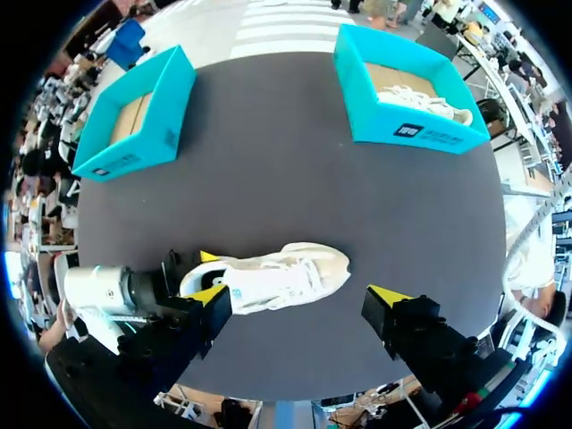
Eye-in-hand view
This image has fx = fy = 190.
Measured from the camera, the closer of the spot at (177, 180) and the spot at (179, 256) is the spot at (179, 256).
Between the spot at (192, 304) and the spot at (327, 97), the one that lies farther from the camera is the spot at (327, 97).
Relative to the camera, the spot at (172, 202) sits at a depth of 35.3 cm.
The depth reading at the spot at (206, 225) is 35.3 cm.
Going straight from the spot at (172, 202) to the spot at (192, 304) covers 37.2 cm.
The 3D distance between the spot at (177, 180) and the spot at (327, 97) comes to 40.0 cm.
